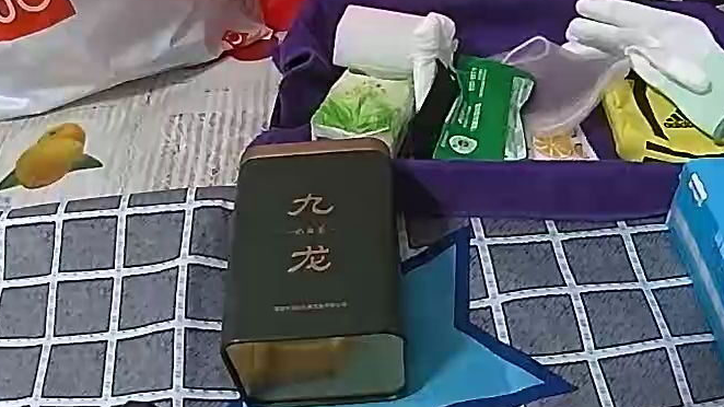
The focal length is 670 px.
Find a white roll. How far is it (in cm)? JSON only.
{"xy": [375, 34], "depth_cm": 45.5}
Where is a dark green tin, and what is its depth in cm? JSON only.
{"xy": [315, 269], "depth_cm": 28.9}
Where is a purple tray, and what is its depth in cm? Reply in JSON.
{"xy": [523, 187], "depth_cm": 37.9}
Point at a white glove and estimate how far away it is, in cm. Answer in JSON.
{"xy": [643, 34], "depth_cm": 46.7}
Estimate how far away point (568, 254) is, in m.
0.379
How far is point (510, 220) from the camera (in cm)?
39.3
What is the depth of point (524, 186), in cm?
37.8
